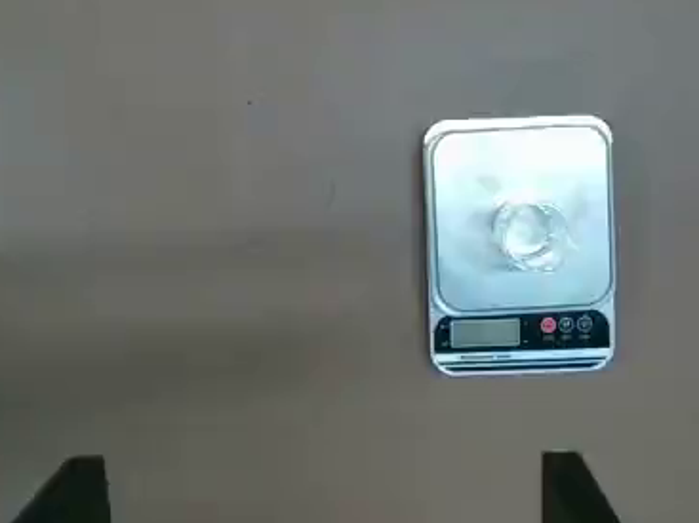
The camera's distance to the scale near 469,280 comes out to 0.578 m.
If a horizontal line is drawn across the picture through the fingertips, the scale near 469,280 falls above it.
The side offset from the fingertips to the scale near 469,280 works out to 0.083 m right.
